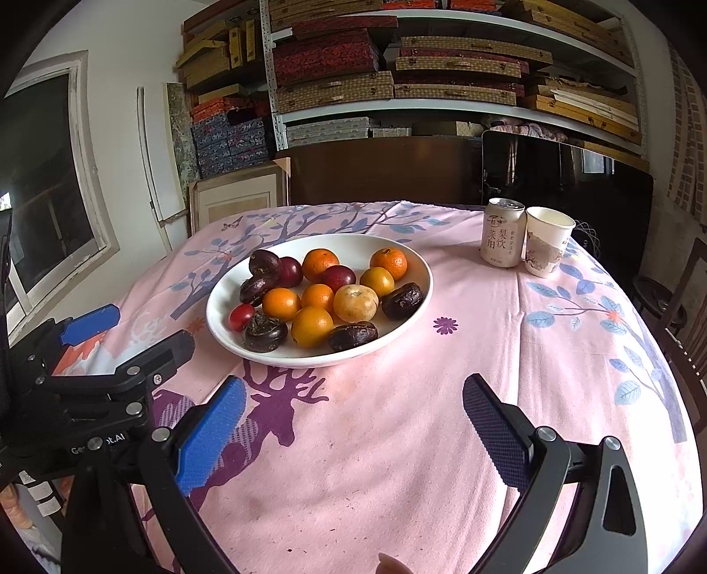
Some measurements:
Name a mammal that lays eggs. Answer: The platypus
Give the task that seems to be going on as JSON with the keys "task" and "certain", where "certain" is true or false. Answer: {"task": "picking up or sorting items from a plate on a table", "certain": false}
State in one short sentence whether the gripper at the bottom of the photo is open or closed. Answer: The gripper is open, with its two jaws spread apart.
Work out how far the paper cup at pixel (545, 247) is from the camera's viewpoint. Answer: The paper cup at pixel (545, 247) has a depth from the camera of 11.3 in.
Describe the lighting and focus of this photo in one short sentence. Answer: The photo is evenly lit and mostly sharp, with wide-angle distortion and dark corners.
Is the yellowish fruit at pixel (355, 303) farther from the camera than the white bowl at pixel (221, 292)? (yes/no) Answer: No.
